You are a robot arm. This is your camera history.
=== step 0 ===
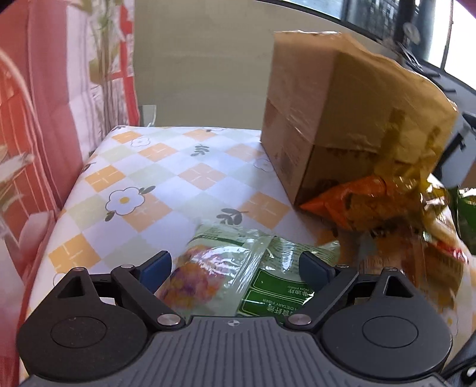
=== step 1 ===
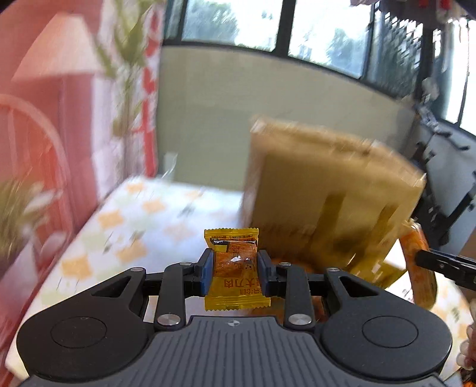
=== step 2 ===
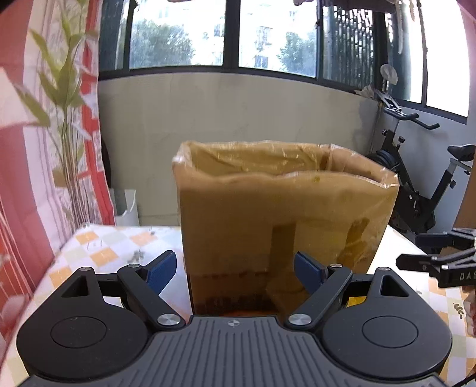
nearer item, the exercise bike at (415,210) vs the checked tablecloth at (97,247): checked tablecloth
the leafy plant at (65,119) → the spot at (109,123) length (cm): 87.4
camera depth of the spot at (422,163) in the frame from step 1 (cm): 120.0
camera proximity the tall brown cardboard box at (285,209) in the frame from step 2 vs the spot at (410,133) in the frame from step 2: tall brown cardboard box at (285,209) in the frame from step 2
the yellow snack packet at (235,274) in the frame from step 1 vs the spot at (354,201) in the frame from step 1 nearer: yellow snack packet at (235,274) in the frame from step 1
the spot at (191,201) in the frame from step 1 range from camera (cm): 53.8
